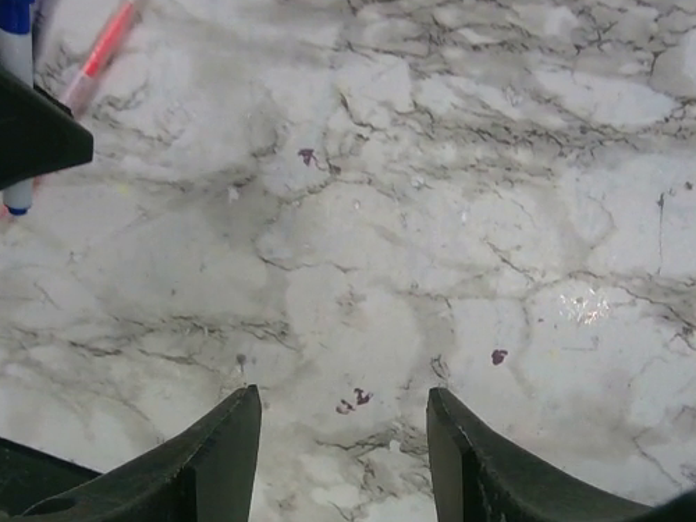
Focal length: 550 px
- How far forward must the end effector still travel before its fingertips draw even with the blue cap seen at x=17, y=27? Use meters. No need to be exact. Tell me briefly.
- 0.10m in the pointing direction.
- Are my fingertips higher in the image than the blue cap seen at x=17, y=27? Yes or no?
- No.
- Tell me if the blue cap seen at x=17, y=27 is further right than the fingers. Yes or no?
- No.
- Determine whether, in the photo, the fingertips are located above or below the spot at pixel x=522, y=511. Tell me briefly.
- In the photo, the fingertips are above the spot at pixel x=522, y=511.
